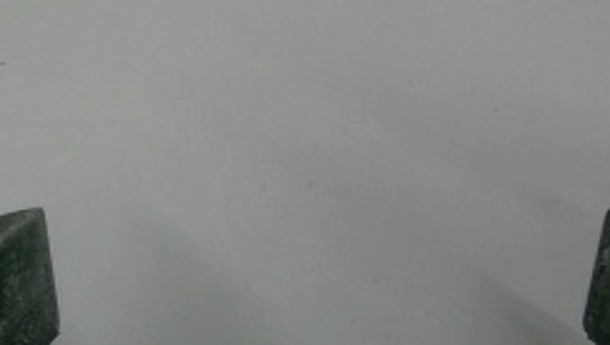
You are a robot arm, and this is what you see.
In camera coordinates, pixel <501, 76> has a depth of 0.142 m.
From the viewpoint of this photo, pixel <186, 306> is 0.112 m away.
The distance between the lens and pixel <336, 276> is 0.114 m.
